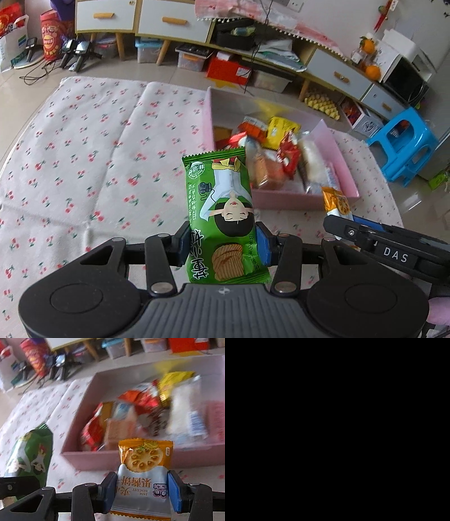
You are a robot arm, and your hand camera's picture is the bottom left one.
What's the range from the camera to the pink box at pixel (215, 455)?
(1) 34.8 centimeters
(2) 19.6 centimeters
(3) 61.7 centimeters
Answer:
(2) 19.6 centimeters
Depth estimate for the biscuit packet at pixel (144, 473), please.
(1) 6.2 centimeters
(2) 13.1 centimeters
Answer:
(2) 13.1 centimeters
The pink box at pixel (215, 455) from the biscuit packet at pixel (144, 473), distance?
(1) 34.5 centimeters
(2) 19.8 centimeters
(3) 11.4 centimeters
Answer:
(3) 11.4 centimeters
how far away is the spot at (169, 340) from the camera in this shot
(1) 173.9 centimeters
(2) 103.8 centimeters
Answer:
(2) 103.8 centimeters
Could you check which is nearer to the camera, the spot at (143, 486) or the spot at (178, 382)?
(1) the spot at (178, 382)
(2) the spot at (143, 486)
Answer:
(2) the spot at (143, 486)
Is the spot at (154, 455) nearer than 8 centimeters to the camera or not?
(1) Yes
(2) No
Answer:
(2) No
what is distance of the spot at (200, 454) to the camera
(1) 20.0 centimeters
(2) 102.5 centimeters
(3) 34.5 centimeters
(4) 59.4 centimeters
Answer:
(1) 20.0 centimeters
I'd like the distance from the camera to the spot at (124, 457).
(1) 69.1 centimeters
(2) 14.3 centimeters
(3) 152.0 centimeters
(4) 31.4 centimeters
Answer:
(2) 14.3 centimeters
